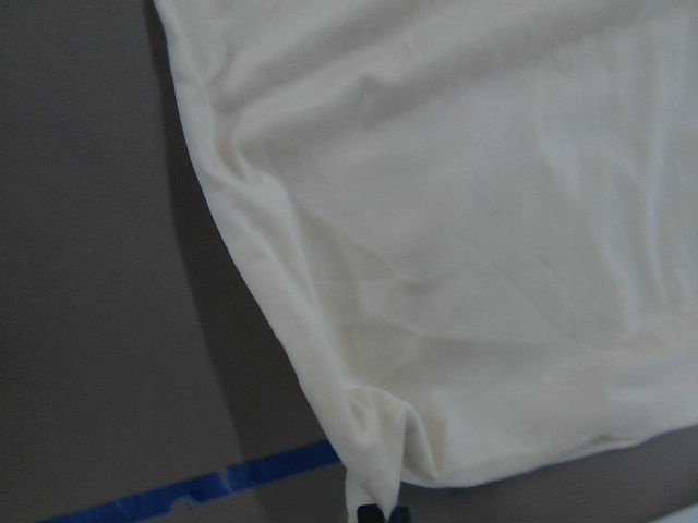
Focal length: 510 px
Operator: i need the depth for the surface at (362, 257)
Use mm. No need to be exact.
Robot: 196 mm
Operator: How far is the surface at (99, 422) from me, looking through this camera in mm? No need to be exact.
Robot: 177 mm
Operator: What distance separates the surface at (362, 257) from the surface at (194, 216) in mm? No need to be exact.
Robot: 64 mm
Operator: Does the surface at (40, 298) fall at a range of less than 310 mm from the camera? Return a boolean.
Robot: true
